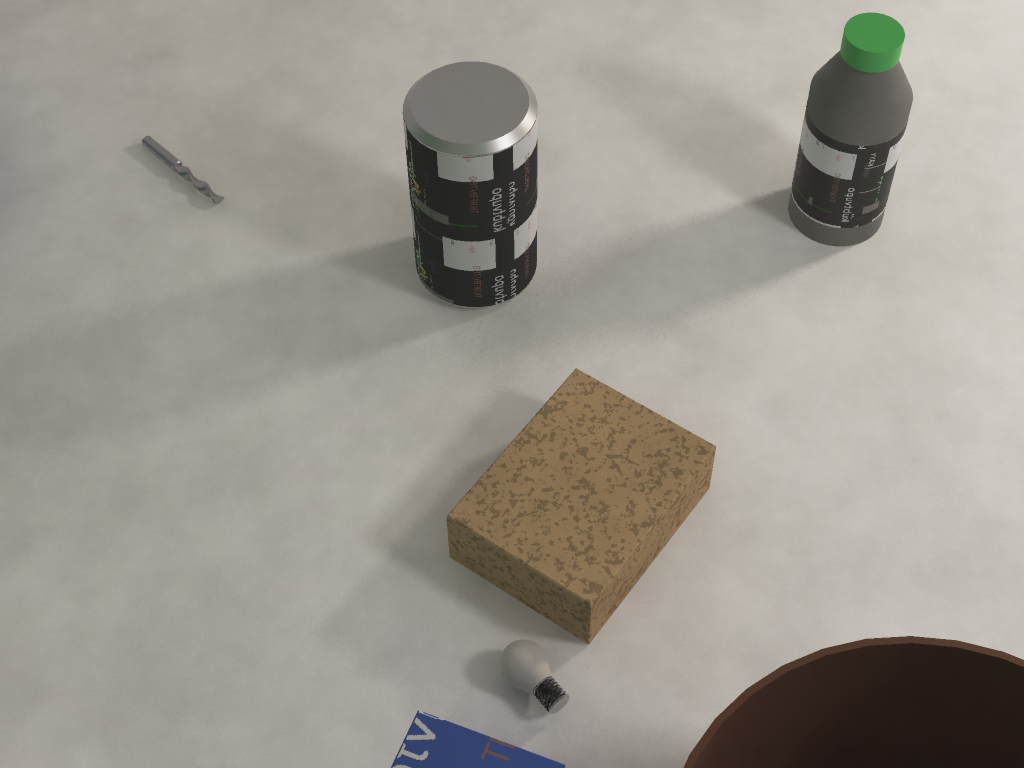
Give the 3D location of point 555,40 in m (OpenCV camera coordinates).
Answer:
(0.027, -0.211, 0.993)

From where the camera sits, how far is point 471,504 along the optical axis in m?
0.75

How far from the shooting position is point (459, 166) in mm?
775

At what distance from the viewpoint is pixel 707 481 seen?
0.78 metres

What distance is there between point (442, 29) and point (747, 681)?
1.540 feet

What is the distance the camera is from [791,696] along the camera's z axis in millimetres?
628

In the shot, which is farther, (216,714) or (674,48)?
(674,48)

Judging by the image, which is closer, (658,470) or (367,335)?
(658,470)

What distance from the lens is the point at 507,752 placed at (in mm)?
630

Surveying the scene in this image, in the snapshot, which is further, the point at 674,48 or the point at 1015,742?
the point at 674,48

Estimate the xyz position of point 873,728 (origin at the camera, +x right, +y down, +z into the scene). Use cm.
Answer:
(15.0, 14.3, 67.1)

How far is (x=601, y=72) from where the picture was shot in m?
0.98

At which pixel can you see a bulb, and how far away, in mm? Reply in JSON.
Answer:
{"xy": [532, 674], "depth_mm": 715}

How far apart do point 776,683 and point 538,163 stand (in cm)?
40.9

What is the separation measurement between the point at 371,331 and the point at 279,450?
0.09 m

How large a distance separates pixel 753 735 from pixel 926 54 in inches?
20.05

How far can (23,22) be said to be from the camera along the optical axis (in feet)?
3.31

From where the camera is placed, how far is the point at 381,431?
0.82 meters
